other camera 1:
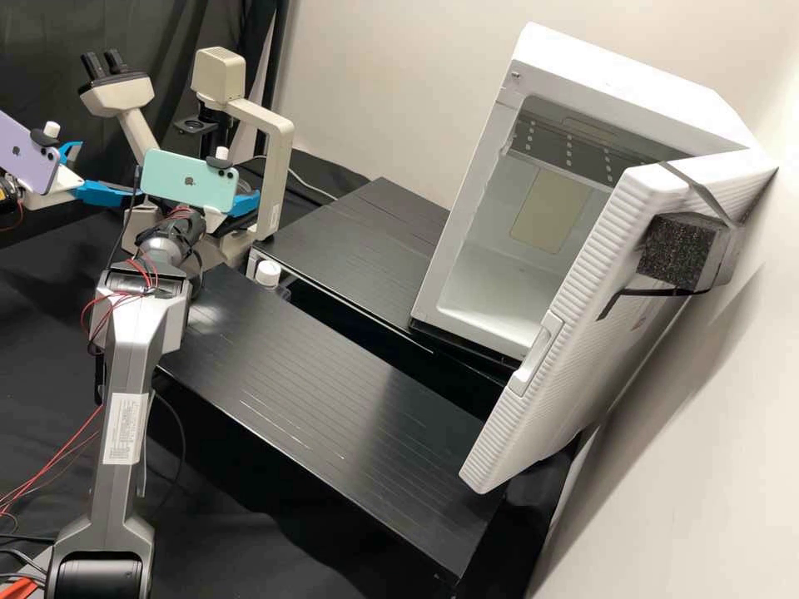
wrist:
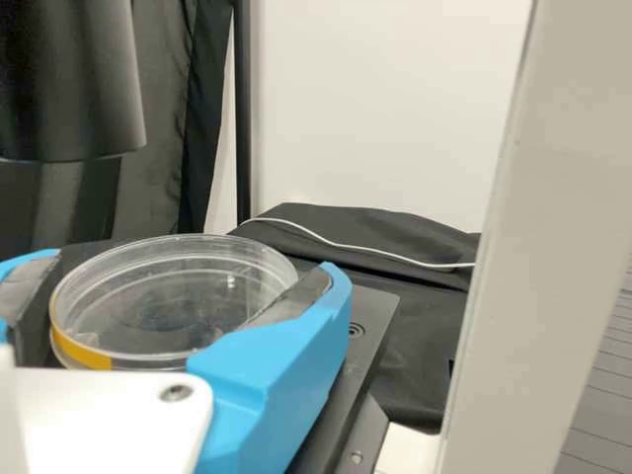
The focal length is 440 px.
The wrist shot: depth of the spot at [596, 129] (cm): 6.6
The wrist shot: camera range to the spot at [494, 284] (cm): 8.2
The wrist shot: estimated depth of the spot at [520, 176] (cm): 7.3
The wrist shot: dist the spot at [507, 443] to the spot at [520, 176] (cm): 5.9
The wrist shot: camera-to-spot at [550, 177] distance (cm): 7.1
